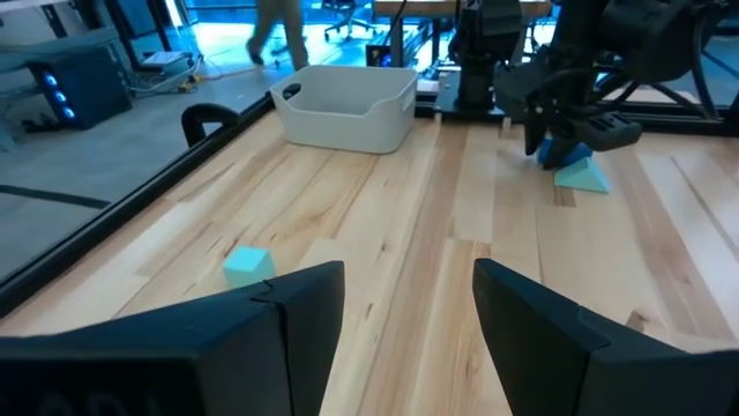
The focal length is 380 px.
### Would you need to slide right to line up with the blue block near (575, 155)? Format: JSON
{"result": true}

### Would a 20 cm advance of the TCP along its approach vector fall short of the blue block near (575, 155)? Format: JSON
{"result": true}

